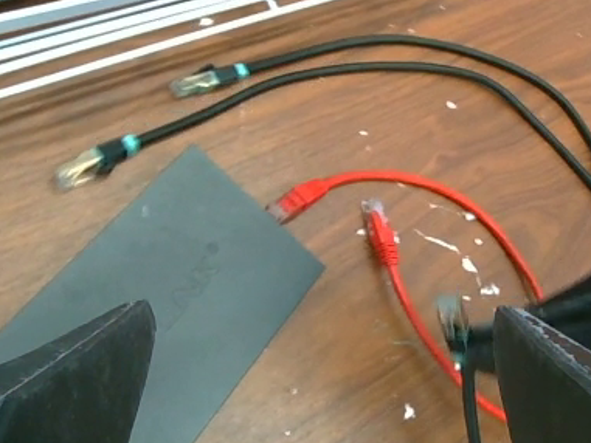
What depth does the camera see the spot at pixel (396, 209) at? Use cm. Approx. 39.4 cm
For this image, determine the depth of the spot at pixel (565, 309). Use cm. Approx. 24.5 cm
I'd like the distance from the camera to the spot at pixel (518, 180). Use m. Approx. 0.442 m
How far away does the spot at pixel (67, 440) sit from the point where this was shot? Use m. Approx. 0.106 m
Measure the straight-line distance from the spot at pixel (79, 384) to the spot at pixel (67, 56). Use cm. Approx. 26.6 cm
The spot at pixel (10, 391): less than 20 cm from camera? Yes
